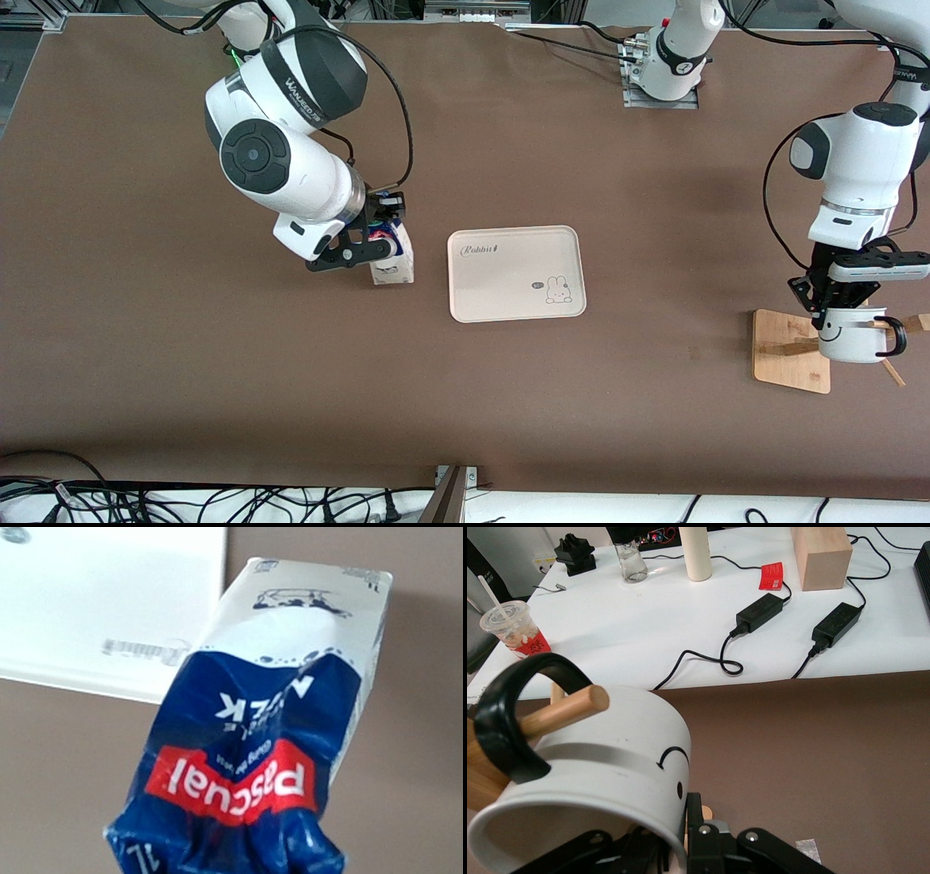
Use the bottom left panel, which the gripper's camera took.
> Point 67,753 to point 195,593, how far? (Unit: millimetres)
234 millimetres
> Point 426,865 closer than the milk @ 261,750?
no
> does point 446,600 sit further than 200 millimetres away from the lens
yes
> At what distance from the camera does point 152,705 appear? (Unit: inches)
19.9 inches
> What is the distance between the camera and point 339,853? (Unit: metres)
0.103 metres
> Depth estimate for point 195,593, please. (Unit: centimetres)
45.0 centimetres
